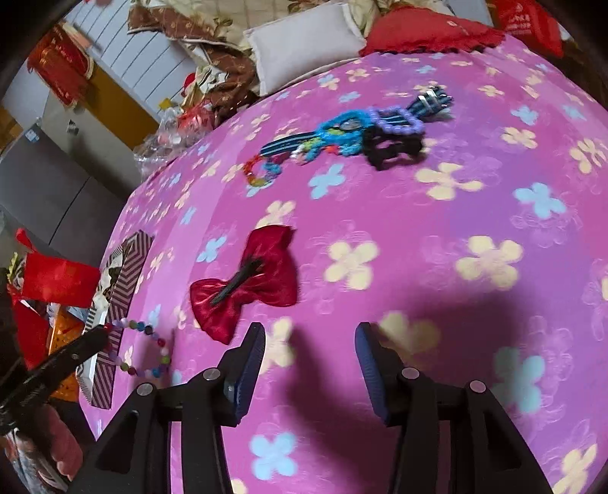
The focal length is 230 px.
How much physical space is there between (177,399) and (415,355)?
11.1 cm

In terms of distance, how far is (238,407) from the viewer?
2.70 inches

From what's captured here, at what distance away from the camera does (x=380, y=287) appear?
5.30 inches

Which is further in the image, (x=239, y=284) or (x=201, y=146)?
(x=201, y=146)

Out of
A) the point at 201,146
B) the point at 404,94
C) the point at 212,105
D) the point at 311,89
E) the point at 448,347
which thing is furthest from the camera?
the point at 212,105

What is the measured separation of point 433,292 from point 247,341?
10.1 cm

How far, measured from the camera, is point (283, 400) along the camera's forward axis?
128 mm

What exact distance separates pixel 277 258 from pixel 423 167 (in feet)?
0.455

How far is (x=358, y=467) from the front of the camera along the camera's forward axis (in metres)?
0.088

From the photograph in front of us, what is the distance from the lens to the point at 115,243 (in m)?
0.613

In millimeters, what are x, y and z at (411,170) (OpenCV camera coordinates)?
(85, -80, 164)

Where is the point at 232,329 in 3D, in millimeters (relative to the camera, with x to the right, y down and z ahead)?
(-57, 47, 171)

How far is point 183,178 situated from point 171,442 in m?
0.527

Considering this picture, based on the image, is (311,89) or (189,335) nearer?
(189,335)

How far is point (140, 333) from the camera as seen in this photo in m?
0.254

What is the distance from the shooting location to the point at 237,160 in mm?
338

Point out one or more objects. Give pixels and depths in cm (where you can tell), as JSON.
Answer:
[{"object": "beaded bracelet", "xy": [146, 352]}, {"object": "shiny red bow", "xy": [247, 283], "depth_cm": 17.1}]

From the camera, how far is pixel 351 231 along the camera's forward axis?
0.539 feet
